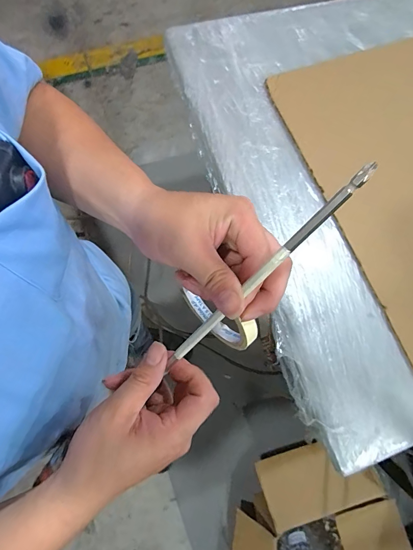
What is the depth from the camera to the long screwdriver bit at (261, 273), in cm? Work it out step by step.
Opposite edges: (165, 369), (376, 163)
Actual span across the view: about 19.7 cm
Span in pixels = sqrt((376 - 165)^2 + (369 - 163)^2) = 295 px
Focal length: about 330 px
Depth = focal length * actual span / span in pixels = 330 * 19.7 / 295 = 22.0 cm
